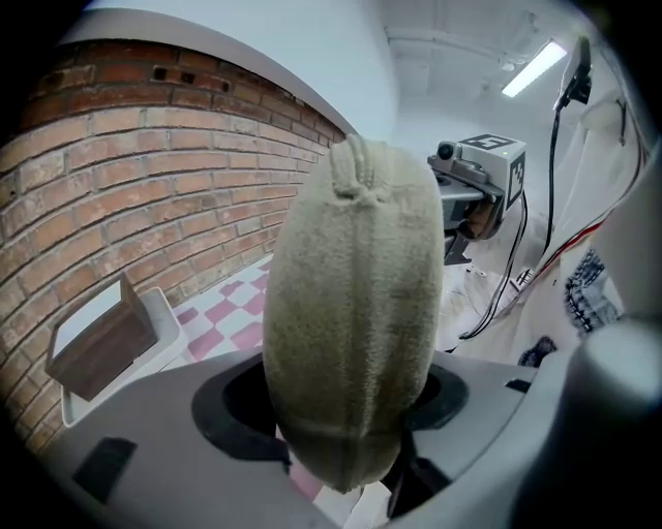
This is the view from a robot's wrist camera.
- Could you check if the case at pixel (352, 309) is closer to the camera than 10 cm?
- yes
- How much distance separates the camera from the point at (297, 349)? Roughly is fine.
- 6 cm
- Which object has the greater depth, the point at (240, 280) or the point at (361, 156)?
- the point at (240, 280)
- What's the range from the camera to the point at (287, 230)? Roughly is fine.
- 6 cm
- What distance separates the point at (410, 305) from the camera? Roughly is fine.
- 6 cm
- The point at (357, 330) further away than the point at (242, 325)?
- no
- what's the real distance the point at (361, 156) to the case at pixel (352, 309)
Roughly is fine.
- 6 cm
